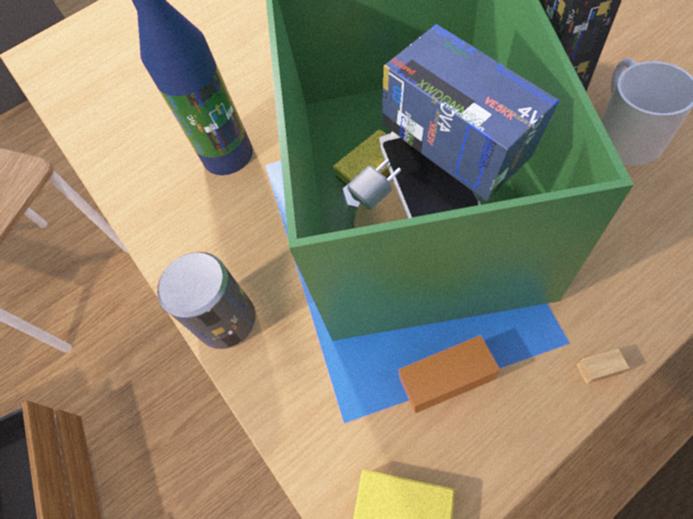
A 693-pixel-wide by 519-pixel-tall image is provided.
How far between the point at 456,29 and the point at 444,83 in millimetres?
300

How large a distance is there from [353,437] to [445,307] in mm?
166

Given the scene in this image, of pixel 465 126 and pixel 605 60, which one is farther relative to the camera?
pixel 605 60

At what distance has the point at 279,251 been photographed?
640 millimetres

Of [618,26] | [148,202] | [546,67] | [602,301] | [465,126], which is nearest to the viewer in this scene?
[465,126]

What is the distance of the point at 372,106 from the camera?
2.398ft

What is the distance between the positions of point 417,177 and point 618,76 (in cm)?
34.5

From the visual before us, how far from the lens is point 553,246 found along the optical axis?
0.44 metres

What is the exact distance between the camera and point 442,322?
56.8 cm

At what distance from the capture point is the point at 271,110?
0.76 m

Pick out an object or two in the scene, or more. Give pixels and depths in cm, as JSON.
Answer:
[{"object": "can", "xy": [206, 300], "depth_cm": 49.5}, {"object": "phone", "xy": [424, 182], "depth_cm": 50.6}, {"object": "mug", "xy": [649, 93], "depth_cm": 63.0}, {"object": "block", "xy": [602, 366], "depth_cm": 50.5}]

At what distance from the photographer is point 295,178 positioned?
17.73 inches

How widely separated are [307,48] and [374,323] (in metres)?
0.38

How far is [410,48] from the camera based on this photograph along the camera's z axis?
0.45 m

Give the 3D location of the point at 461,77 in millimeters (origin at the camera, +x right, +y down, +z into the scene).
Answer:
(98, -156, 428)

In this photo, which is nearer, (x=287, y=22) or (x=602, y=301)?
(x=602, y=301)

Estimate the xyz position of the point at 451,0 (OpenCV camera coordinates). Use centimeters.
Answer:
(13.3, -32.8, 63.4)

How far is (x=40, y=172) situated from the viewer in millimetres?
1348
